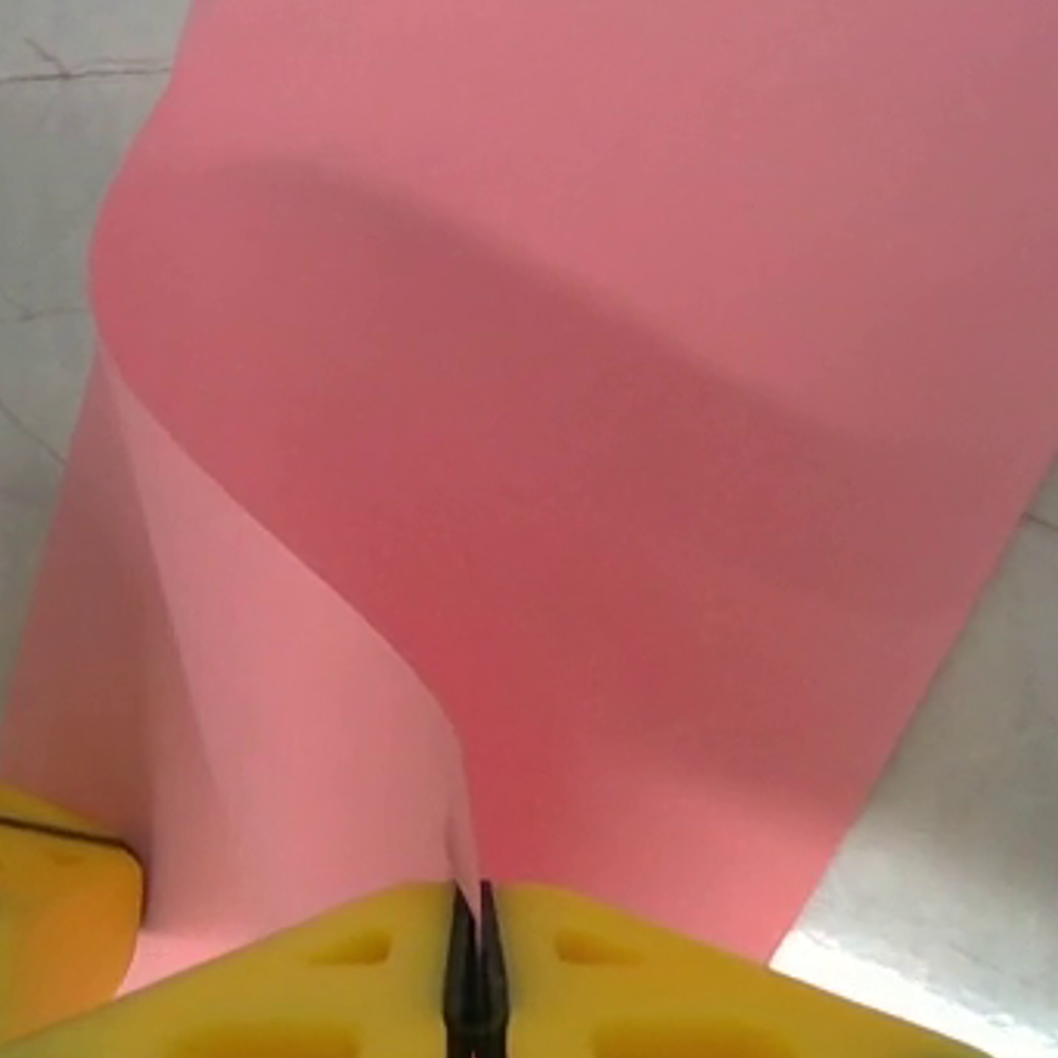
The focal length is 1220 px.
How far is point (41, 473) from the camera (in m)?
0.153
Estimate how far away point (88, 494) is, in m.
0.150
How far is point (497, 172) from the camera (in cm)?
12.2
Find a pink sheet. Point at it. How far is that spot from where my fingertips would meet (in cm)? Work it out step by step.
Where the fingertips would meet: pixel (473, 945), depth ≈ 9.3 cm
Pink sheet: pixel (671, 162), depth ≈ 11.5 cm
Ahead = object depth − fingertip depth = 11.5 − 9.3 = 2.2 cm
Right of the fingertips ≈ 1.9 cm
Down from the fingertips ≈ -6.5 cm
Distance = √(ahead² + right² + down²) = √(2.2² + 1.9² + (-6.5)²) = 7.1 cm
